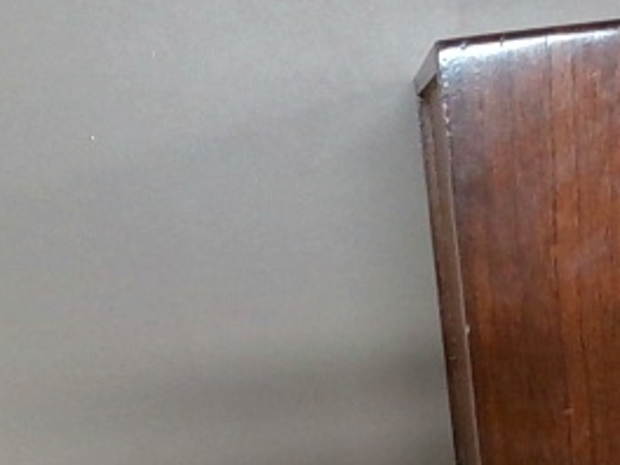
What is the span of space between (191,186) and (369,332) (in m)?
0.14

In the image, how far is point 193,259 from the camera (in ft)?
1.90

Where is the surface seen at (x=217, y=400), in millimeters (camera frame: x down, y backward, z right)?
(108, -586, -59)

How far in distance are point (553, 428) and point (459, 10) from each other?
0.29m

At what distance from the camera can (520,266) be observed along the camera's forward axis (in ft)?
1.17

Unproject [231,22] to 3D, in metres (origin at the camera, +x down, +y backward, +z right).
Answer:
(-0.128, -0.563, -0.048)

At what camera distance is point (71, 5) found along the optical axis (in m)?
0.57

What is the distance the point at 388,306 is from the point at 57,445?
23.5 cm

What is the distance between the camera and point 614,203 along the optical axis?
0.35m

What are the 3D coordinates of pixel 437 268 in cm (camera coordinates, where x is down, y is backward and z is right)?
(2.3, -55.8, 7.9)

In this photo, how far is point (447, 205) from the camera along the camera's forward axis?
1.224 ft

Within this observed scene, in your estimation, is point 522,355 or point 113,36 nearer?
point 522,355

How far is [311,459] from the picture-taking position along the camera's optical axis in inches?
23.07

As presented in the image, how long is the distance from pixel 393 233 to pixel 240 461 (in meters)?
0.18

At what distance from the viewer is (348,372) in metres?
0.58

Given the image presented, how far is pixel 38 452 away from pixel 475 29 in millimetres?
388

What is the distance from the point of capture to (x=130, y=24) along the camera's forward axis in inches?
22.33

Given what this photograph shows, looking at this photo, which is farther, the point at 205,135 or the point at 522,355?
the point at 205,135

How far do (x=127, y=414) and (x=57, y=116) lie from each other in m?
0.20

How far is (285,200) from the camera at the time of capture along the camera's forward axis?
0.57 metres
